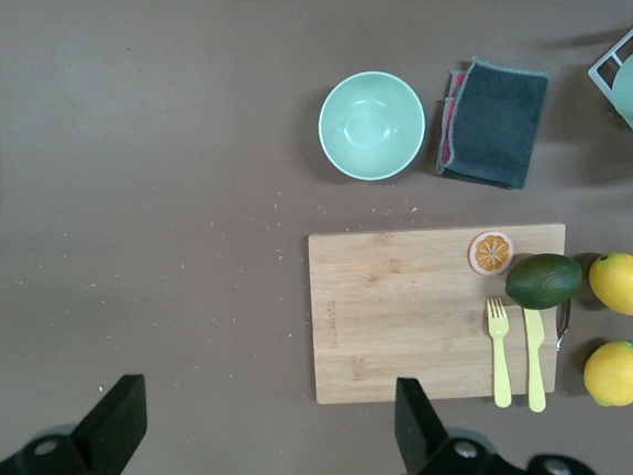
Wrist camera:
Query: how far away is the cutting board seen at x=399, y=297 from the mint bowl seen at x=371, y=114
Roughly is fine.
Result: 0.24 m
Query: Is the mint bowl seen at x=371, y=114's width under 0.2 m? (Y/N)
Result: Y
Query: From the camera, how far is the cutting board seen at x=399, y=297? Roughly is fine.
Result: 0.56 m
